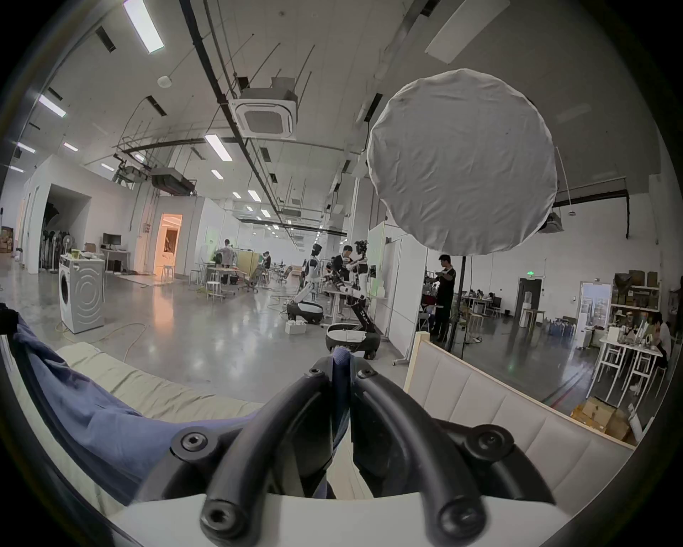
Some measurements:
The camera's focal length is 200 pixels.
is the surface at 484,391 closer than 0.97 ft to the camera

Nope.

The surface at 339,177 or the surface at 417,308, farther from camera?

The surface at 339,177.

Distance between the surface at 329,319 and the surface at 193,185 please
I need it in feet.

22 ft.

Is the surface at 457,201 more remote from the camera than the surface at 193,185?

Nope.

